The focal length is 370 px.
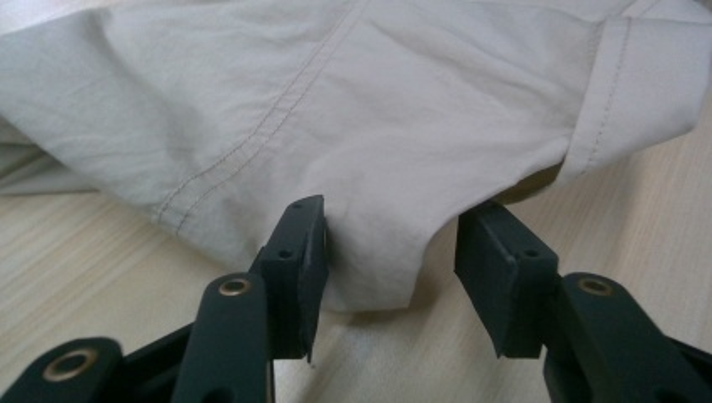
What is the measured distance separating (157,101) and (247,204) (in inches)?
2.32

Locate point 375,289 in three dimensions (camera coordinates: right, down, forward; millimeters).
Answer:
(5, 23, 93)

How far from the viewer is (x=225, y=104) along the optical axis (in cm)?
14.0

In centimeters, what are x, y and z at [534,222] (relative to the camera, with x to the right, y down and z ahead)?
(6.4, 0.7, 13.0)

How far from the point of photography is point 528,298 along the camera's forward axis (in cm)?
6.9

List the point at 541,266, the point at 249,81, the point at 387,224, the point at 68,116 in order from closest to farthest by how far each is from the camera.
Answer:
the point at 541,266 < the point at 387,224 < the point at 68,116 < the point at 249,81

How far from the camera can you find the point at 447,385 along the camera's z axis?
0.103 metres

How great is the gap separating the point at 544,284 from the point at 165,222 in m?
0.098

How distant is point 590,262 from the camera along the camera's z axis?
4.84 inches

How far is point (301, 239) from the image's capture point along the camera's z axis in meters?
0.076

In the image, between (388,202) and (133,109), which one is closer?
(388,202)

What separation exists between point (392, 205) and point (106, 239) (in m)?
0.103

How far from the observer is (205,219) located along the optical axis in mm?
106

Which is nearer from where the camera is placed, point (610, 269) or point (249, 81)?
point (610, 269)

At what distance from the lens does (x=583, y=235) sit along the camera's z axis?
12.8 centimetres

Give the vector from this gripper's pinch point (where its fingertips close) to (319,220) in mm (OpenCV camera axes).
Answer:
(-19, -3, -23)

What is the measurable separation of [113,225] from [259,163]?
0.059 meters

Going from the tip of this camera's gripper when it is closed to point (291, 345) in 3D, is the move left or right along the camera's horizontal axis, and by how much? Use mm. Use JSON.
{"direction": "left", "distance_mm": 23}

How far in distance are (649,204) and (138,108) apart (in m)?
0.189

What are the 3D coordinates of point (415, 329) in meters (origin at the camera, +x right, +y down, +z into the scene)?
(0.018, 0.039, 0.111)

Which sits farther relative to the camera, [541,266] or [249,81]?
[249,81]

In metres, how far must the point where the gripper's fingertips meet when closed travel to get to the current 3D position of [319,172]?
0.029

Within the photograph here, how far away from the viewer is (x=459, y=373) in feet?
0.344

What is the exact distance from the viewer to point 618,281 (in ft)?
0.393

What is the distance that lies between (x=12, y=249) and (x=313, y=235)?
0.116 m

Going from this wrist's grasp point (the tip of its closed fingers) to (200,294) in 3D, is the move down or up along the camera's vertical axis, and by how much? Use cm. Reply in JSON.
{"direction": "down", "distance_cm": 2.2}

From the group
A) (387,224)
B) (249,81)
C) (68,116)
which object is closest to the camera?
(387,224)
